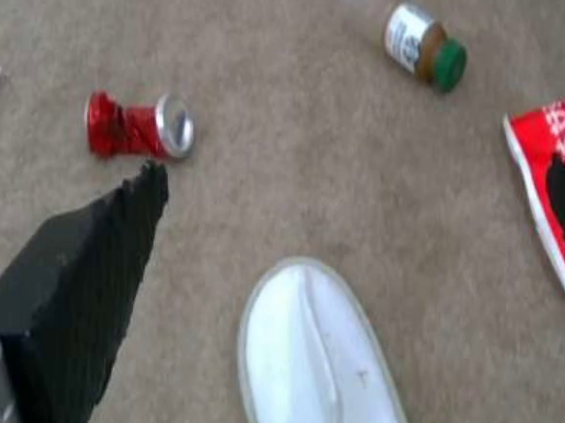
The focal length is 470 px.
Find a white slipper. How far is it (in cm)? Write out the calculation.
Pixel: (326, 415)
Endpoints: (246, 411), (385, 361)
Size in pixels = sqrt((385 - 246)**2 + (411 - 361)**2) = 148 px
Actual size ~ 11.0 cm
Distance from the camera = focal length * actual size / size in pixels = 470 * 11.0 / 148 = 34.9 cm
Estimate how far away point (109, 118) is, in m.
0.504
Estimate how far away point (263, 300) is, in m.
0.394
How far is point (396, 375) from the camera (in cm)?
37.5
